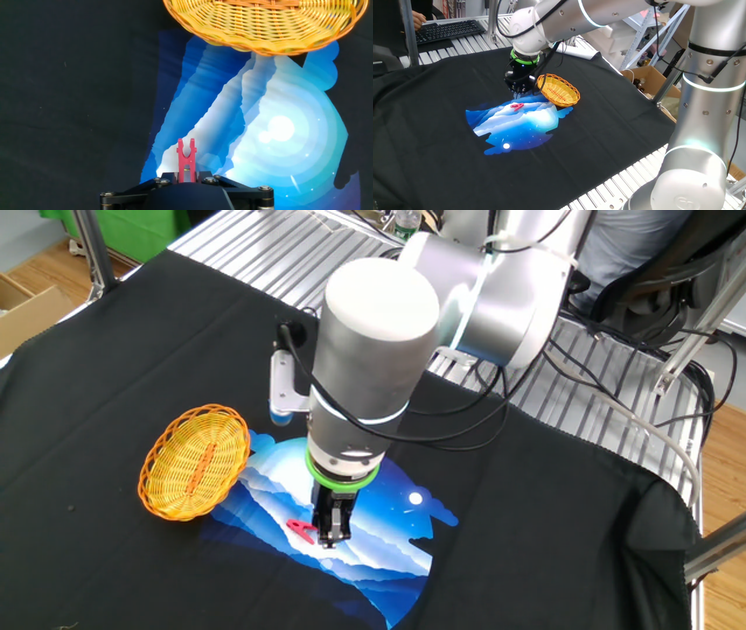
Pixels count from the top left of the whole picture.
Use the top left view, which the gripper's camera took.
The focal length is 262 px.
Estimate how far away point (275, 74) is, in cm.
30.8
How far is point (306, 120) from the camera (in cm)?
30.3
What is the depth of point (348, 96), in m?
0.31
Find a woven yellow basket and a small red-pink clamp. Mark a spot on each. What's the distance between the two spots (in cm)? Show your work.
Woven yellow basket: at (263, 26), depth: about 30.3 cm
Small red-pink clamp: at (186, 157), depth: about 29.2 cm
Difference in the image plane: about 17.2 cm
Depth difference = 30.3 - 29.2 = 1.1 cm
Straight-line distance = sqrt(difference in the image plane^2 + depth difference^2) = sqrt(17.2^2 + 1.1^2) = 17.2 cm
